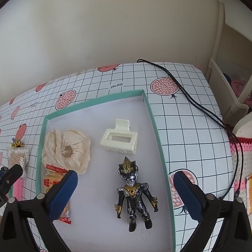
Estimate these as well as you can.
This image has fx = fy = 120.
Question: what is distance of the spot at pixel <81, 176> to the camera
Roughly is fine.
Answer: The spot at pixel <81, 176> has a depth from the camera of 178 mm.

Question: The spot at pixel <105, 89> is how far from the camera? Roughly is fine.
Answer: By my estimate, the spot at pixel <105, 89> is 274 mm from the camera.

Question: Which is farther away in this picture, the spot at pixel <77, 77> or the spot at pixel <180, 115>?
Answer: Of the spot at pixel <77, 77> and the spot at pixel <180, 115>, the camera is farther from the spot at pixel <77, 77>.

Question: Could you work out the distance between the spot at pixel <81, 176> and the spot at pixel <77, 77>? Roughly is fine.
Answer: The Euclidean distance from the spot at pixel <81, 176> to the spot at pixel <77, 77> measures 300 mm.

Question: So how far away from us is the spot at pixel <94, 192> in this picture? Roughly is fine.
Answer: The depth at the spot at pixel <94, 192> is 161 mm.

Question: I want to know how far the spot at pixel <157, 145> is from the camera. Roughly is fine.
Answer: The camera is separated from the spot at pixel <157, 145> by 183 mm.

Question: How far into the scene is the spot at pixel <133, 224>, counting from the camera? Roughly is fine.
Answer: Along the camera's viewing axis, the spot at pixel <133, 224> is 115 mm out.

